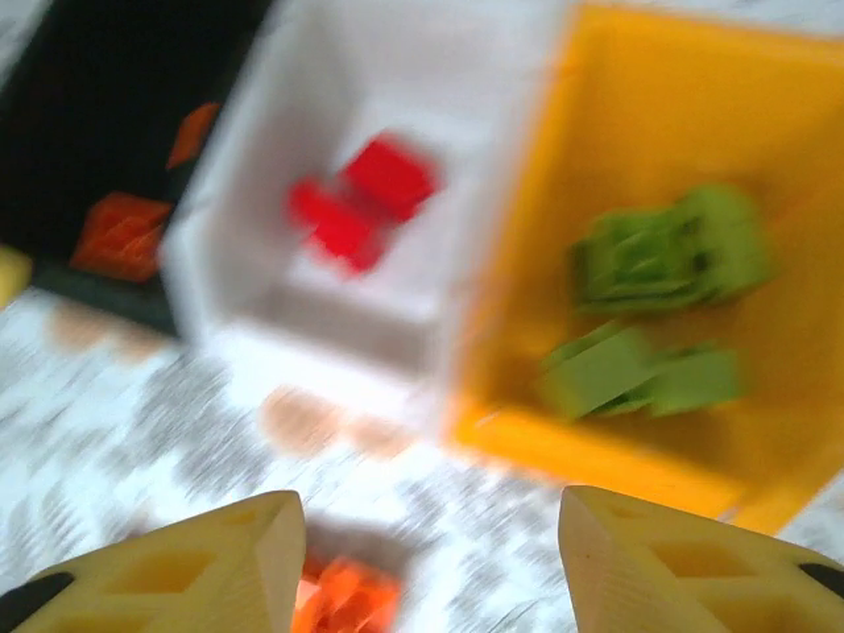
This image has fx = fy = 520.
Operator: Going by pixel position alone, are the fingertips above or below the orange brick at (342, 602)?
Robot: The fingertips appear above the orange brick at (342, 602) in the photo.
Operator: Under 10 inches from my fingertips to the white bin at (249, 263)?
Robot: yes
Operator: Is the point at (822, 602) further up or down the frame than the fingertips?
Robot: In the frame, the point at (822, 602) appears further down.
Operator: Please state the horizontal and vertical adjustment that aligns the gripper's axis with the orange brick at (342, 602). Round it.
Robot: It's 3 centimetres left and 12 centimetres down.
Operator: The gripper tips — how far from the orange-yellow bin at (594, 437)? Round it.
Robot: 12 centimetres, roughly.
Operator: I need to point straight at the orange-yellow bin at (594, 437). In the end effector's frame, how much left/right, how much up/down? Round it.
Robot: Go 6 centimetres right and 5 centimetres down.
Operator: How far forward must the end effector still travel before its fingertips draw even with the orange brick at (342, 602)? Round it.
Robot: The orange brick at (342, 602): 7 centimetres.
